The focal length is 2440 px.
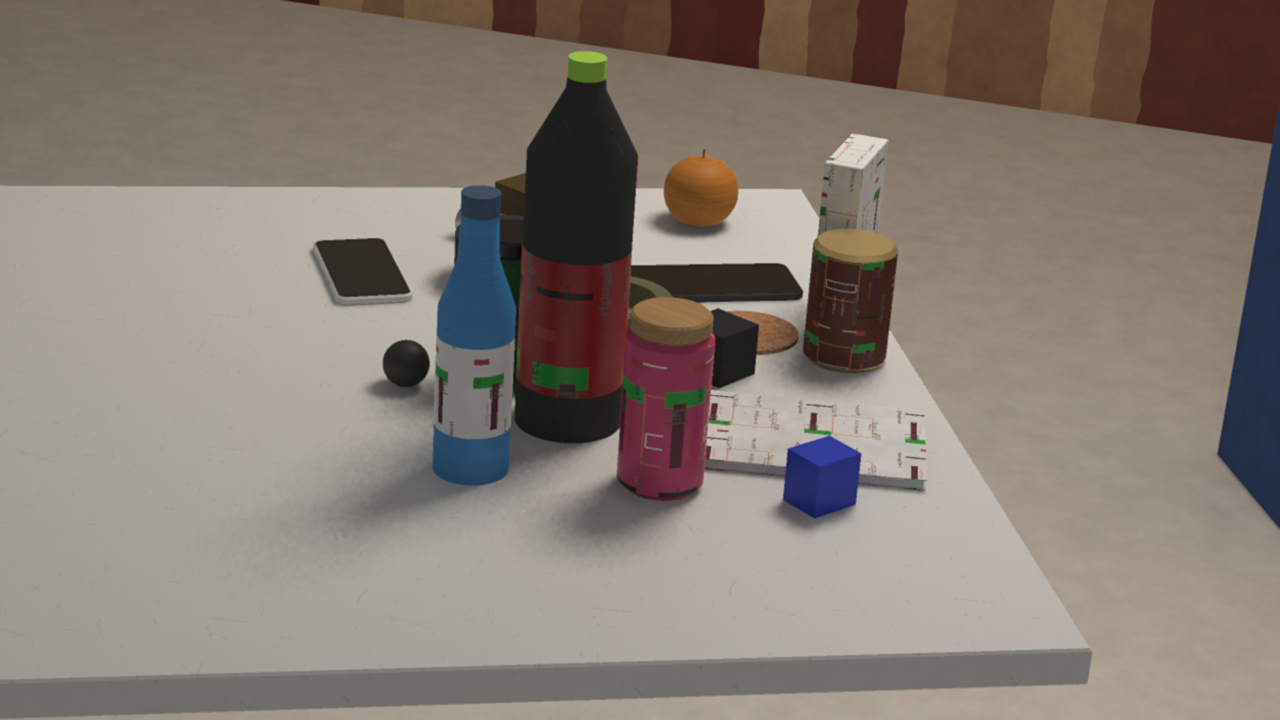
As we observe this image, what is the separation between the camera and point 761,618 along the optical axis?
1.731 metres

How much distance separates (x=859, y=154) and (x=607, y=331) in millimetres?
359

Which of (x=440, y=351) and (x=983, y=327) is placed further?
(x=983, y=327)

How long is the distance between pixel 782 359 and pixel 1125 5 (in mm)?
3240

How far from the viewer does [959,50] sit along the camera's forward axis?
209.04 inches

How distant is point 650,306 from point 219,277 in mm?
550

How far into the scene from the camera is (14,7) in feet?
18.144

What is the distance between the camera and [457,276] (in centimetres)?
183.9

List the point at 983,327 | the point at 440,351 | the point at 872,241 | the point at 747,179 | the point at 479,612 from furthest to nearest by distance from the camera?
the point at 747,179 > the point at 983,327 > the point at 872,241 > the point at 440,351 > the point at 479,612

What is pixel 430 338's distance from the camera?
214.6 cm

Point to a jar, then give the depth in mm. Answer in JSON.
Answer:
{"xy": [665, 398], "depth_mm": 1846}

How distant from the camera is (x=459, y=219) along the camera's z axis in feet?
7.740

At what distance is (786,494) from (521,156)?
2.984 meters

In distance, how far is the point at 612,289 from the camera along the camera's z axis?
1.929 metres

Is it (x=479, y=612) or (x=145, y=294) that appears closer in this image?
(x=479, y=612)

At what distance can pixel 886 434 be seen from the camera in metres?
2.001

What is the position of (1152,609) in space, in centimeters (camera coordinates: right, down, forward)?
(69.2, 33.7, 329.3)

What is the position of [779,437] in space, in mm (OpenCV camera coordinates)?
(113, 63, 1983)
